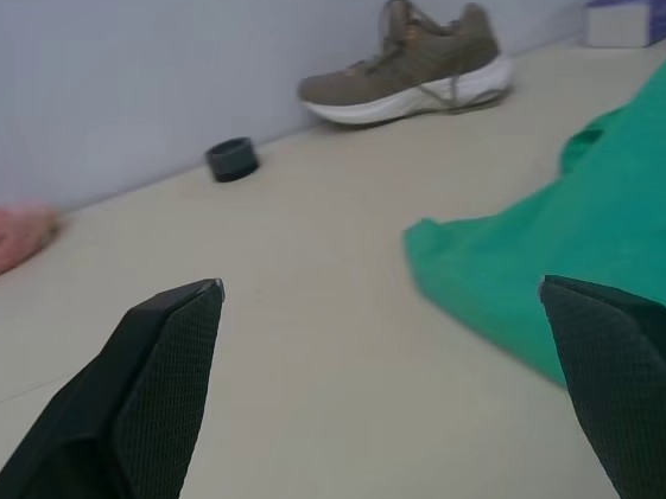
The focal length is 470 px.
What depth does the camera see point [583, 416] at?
0.088 m.

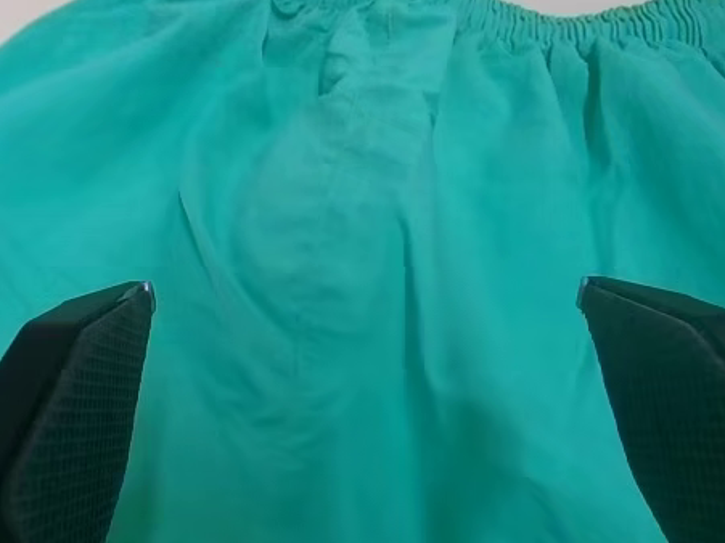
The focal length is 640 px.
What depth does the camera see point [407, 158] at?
0.191 m.

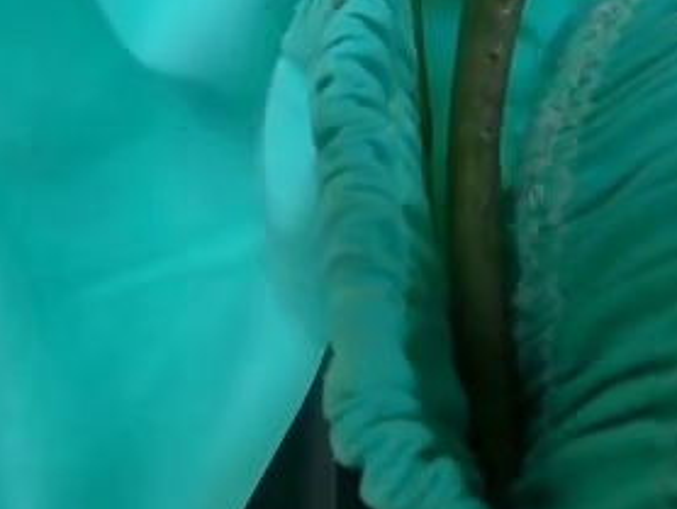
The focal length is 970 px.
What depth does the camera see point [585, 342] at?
0.066 m.

